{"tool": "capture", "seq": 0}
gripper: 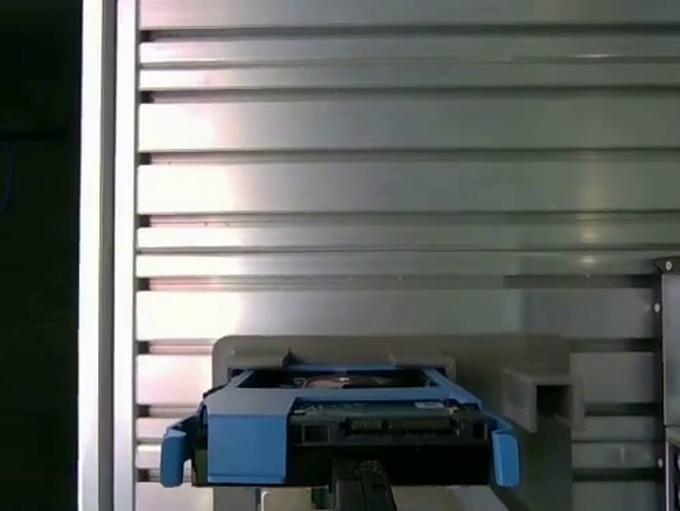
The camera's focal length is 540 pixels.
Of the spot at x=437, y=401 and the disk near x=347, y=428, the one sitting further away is the spot at x=437, y=401.
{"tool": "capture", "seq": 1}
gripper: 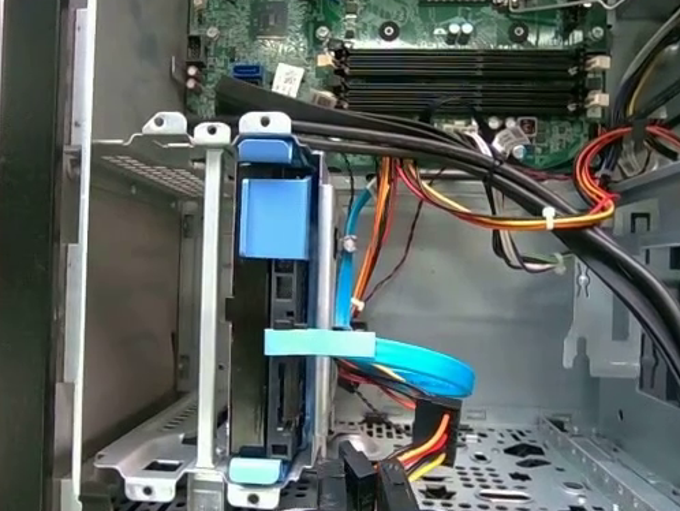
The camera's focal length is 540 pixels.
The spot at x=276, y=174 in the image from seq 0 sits 340 mm from the camera.
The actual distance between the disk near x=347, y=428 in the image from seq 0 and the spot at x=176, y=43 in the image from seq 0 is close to 276 mm.
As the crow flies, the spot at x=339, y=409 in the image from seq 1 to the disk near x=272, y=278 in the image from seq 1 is 168 mm.
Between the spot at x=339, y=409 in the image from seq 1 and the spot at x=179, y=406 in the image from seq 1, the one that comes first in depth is the spot at x=179, y=406 in the image from seq 1.
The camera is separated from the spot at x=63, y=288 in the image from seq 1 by 172 mm.
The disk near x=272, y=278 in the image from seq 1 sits 185 mm from the camera.
